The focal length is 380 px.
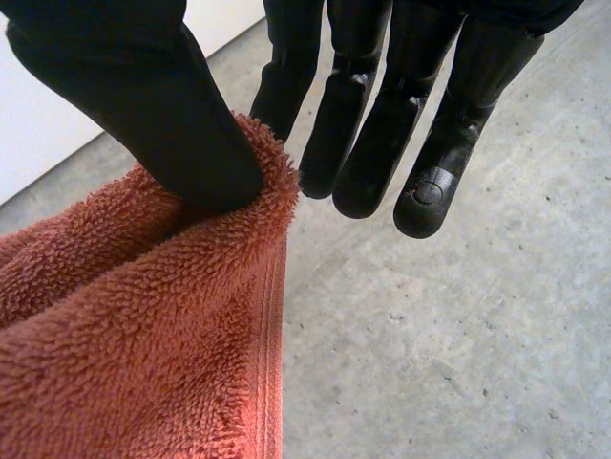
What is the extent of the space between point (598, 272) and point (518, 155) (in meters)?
0.27

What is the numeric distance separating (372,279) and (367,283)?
13 mm

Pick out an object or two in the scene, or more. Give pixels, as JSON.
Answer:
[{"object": "orange terry towel", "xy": [144, 363]}]

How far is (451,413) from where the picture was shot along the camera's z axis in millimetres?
634

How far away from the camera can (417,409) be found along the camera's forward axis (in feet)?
2.10

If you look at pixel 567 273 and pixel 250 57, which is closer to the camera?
pixel 567 273

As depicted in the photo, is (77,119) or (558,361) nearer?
(558,361)

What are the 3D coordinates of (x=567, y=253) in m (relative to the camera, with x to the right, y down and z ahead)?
(0.498, 0.051, 0.699)

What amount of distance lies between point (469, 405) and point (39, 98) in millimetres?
974

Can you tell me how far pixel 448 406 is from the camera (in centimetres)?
63.8

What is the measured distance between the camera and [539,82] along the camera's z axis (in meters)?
0.82

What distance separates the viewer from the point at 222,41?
92.0cm

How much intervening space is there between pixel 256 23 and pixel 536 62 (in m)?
0.67

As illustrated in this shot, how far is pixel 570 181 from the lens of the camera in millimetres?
743

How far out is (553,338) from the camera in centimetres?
65.5

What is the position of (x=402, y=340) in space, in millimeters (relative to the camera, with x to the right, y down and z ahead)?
(182, 207, 681)

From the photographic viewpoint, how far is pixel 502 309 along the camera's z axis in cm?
68.0

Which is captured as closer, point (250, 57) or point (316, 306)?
point (316, 306)
